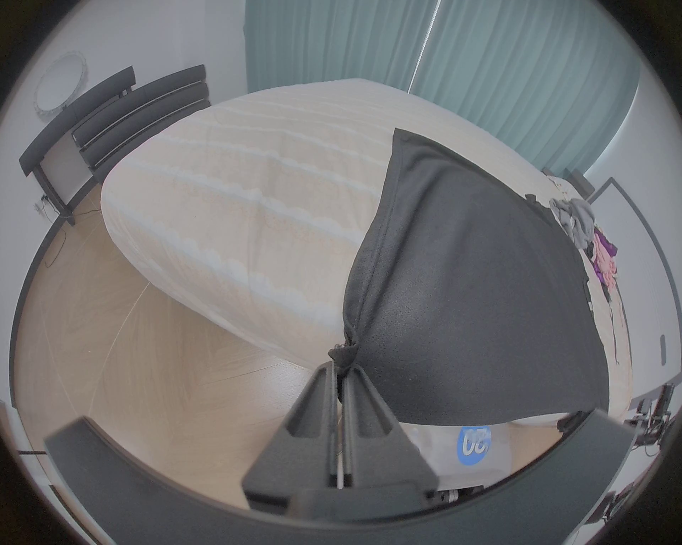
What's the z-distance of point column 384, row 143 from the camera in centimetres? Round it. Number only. 28
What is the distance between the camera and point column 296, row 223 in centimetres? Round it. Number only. 17
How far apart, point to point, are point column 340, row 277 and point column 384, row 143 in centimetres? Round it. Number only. 28
